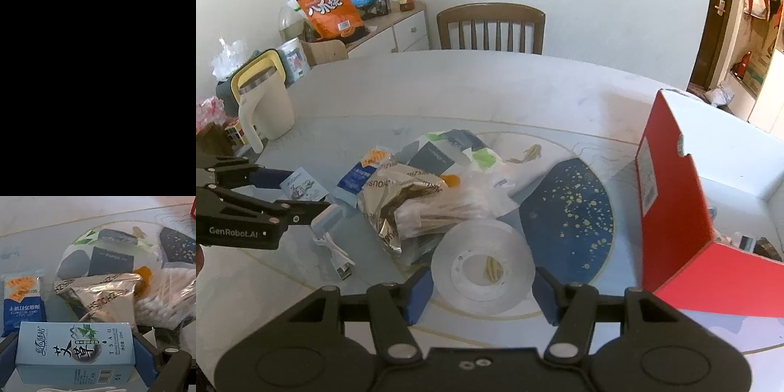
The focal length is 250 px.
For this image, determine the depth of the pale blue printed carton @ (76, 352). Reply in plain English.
127 mm, roughly.
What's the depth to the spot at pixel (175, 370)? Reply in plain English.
Estimated at 86 mm.
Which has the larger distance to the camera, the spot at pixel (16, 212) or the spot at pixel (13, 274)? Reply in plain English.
the spot at pixel (16, 212)
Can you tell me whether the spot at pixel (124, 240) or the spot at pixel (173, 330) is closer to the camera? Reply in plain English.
The spot at pixel (173, 330), by the look of it.
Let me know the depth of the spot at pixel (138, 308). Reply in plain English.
Roughly 231 mm from the viewpoint.
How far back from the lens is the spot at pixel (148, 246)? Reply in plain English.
The spot at pixel (148, 246) sits about 280 mm away.
